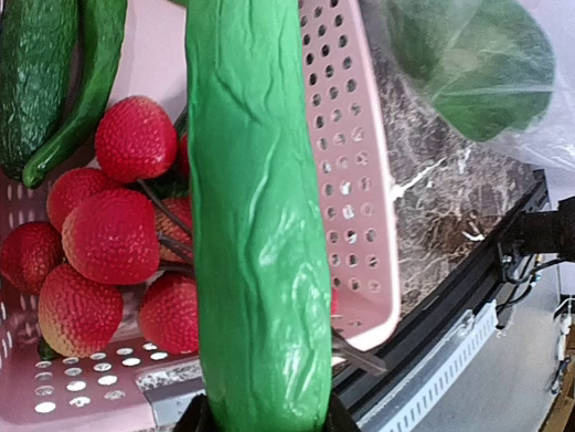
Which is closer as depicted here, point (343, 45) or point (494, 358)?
point (343, 45)

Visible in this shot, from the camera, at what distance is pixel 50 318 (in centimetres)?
12.4

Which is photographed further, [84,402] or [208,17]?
[84,402]

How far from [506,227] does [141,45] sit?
489mm

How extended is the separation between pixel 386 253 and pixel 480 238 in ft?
0.967

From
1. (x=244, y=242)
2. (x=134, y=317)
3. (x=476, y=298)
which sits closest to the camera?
(x=244, y=242)

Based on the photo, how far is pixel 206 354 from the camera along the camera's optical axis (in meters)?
0.076

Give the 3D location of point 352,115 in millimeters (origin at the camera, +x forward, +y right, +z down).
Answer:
(218, 39, -59)

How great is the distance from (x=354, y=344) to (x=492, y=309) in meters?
0.359

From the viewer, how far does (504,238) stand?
1.511 ft

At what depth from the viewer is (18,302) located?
0.162 m

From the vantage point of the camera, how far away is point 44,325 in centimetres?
12.5

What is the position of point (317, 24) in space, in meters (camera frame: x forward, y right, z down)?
(0.229, 0.021, -0.126)

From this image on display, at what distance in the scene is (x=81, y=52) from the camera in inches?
7.12

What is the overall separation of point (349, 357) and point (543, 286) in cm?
63.5

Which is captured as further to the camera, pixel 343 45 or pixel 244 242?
pixel 343 45

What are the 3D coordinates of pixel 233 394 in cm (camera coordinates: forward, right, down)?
(7.1, -1.1, 3.7)

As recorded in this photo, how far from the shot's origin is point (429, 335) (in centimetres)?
36.0

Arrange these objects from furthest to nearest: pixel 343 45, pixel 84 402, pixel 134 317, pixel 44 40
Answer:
1. pixel 343 45
2. pixel 134 317
3. pixel 44 40
4. pixel 84 402

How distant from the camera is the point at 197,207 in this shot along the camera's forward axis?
0.076 metres

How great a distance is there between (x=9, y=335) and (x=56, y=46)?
0.484 feet

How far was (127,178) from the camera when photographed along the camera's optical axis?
0.149 m

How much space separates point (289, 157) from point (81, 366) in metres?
0.151
